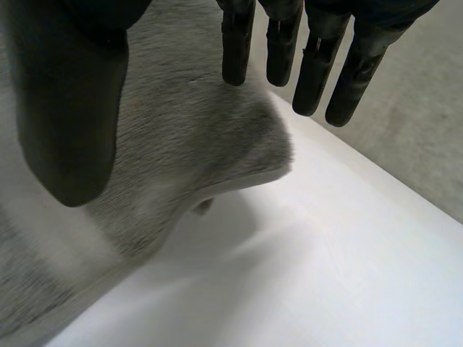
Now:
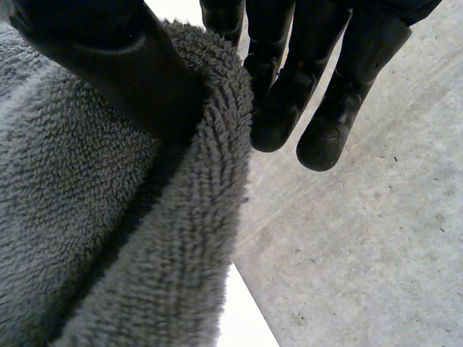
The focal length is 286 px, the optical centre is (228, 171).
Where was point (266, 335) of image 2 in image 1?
[434, 210]
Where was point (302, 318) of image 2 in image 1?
out of view
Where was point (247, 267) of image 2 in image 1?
[383, 155]
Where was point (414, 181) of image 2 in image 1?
out of view
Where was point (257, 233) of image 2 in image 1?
[383, 118]
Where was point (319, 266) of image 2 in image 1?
out of view
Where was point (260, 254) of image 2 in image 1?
[396, 137]
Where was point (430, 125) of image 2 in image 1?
out of view
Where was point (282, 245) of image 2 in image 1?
[421, 118]
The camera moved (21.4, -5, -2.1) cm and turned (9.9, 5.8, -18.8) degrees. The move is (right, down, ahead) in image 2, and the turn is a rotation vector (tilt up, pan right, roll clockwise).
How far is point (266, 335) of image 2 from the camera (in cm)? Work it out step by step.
In image 1: (434, 210)
Lens distortion: small
With the camera's turn undone = (434, 210) rotated by (-9.9, -5.8, 18.8) degrees = (373, 318)
Parallax in x = 373 - 266 = 107 px
Pixels from centre = 373 - 228 = 145 px
Depth = (focal length × move right - pixels from centre × move ahead) / parallax = (286 × 21.4 - 145 × (-2.1)) / 107 = (6120.4 - (-304.5)) / 107 = 6424.9 / 107 = 60.0 cm
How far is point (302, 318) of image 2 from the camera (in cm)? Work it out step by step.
In image 1: out of view, so can't triangulate
Depth by eye ≈ 58.3 cm
